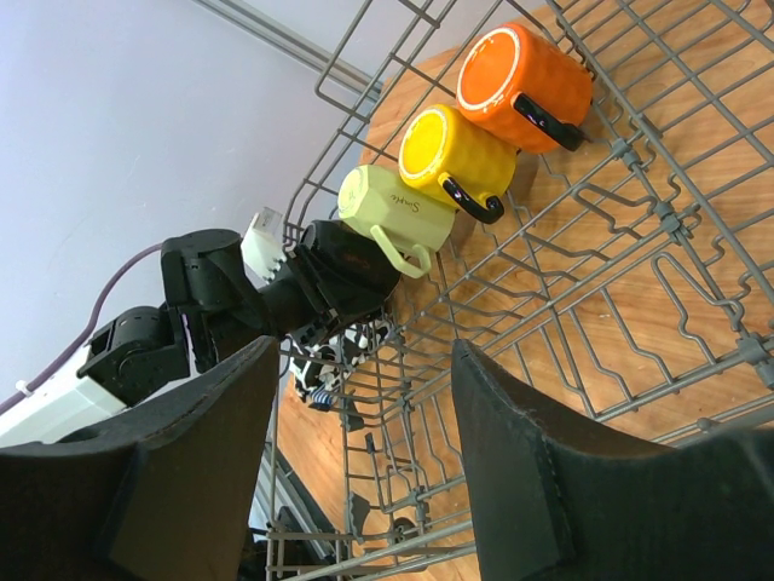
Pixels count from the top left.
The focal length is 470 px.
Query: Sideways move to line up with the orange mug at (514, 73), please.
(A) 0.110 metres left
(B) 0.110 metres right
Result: B
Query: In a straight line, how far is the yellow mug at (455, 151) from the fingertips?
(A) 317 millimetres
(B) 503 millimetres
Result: A
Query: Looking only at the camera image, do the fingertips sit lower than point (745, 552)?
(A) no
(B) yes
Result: A
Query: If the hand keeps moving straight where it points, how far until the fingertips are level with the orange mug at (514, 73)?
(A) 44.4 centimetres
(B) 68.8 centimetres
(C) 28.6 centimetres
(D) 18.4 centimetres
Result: C
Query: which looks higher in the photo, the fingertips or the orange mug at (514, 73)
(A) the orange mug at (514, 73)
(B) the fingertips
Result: A
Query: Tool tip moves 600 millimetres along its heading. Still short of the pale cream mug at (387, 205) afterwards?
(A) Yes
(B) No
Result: B
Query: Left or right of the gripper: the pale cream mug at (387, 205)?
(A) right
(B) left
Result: A
